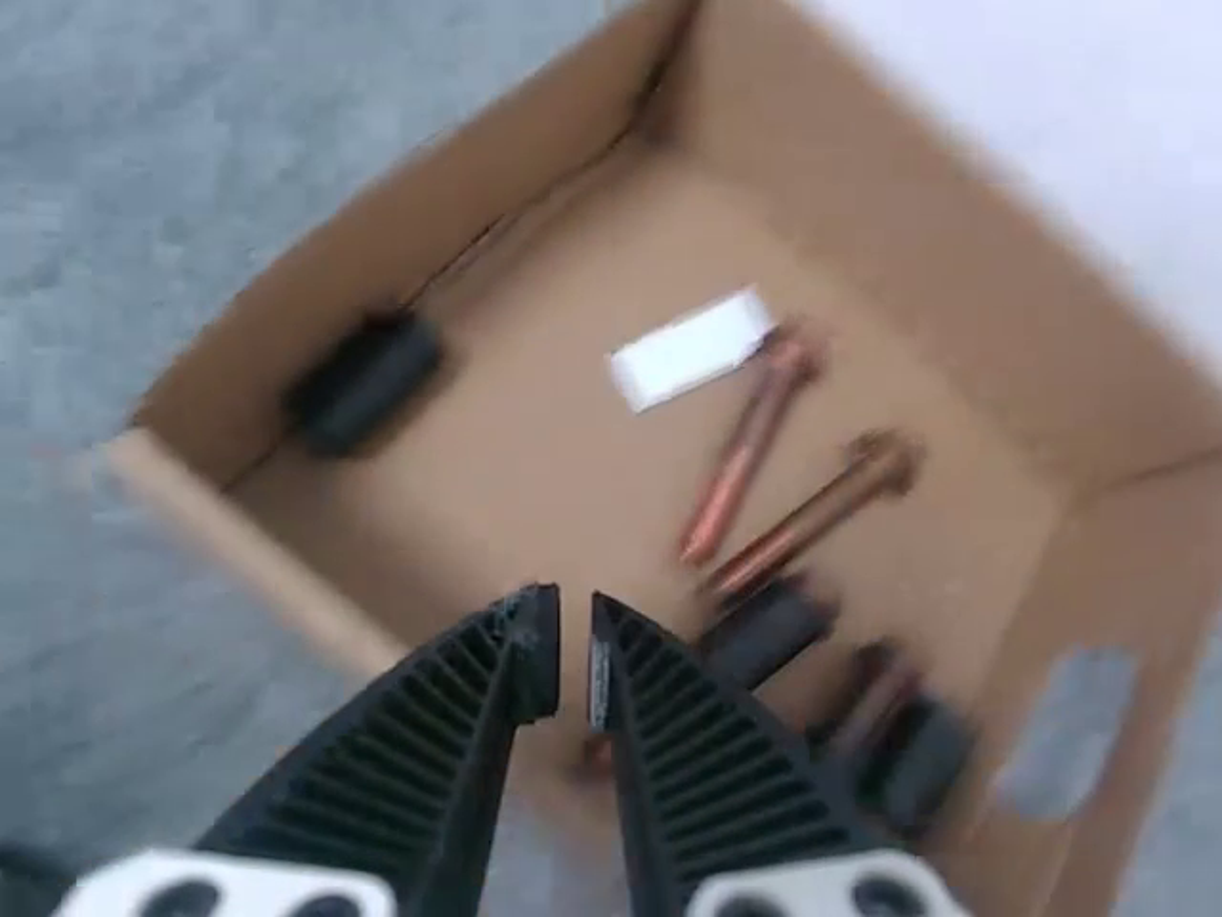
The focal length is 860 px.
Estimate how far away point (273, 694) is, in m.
0.187
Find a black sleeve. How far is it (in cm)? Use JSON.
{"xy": [363, 379], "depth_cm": 19.3}
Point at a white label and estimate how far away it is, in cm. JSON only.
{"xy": [692, 348], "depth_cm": 24.2}
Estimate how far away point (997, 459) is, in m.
0.269
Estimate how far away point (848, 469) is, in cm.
23.9
